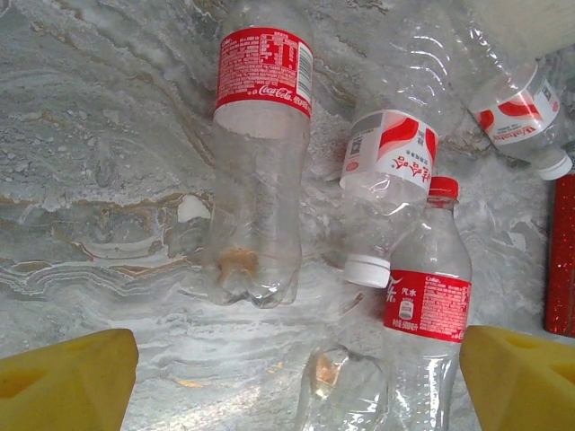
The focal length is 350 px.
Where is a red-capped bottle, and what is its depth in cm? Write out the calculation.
Pixel: (426, 312)
Opposite edges: (386, 299), (468, 309)
Apparent span = sqrt((468 - 386)^2 + (309 - 299)^2) = 83 px
Physical span ≈ 5.9 cm
Distance = focal length * physical span / apparent span = 350 * 5.9 / 83 = 24.9 cm
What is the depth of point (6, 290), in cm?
18.7
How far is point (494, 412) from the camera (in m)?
0.078
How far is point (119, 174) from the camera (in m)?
0.217
